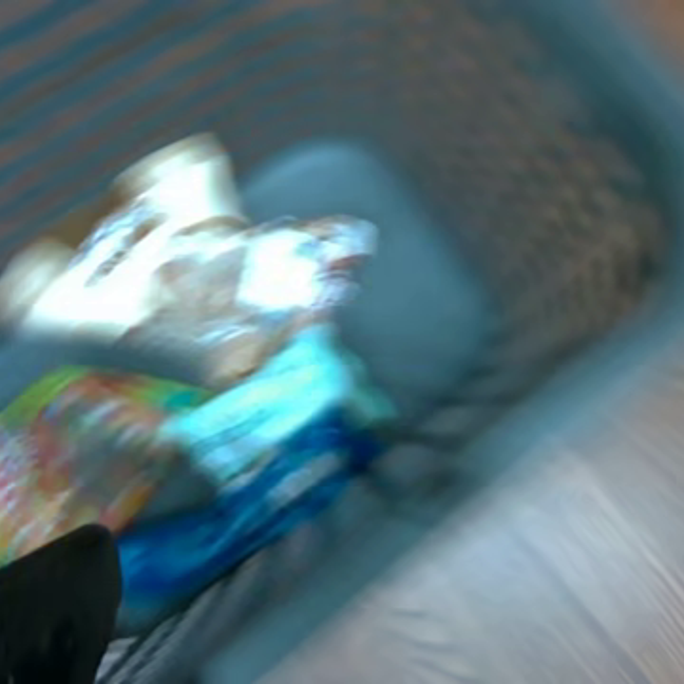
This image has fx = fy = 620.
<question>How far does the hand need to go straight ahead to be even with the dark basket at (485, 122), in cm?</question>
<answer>43.2cm.</answer>
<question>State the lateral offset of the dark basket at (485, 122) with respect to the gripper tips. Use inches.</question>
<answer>1.5in to the right.</answer>
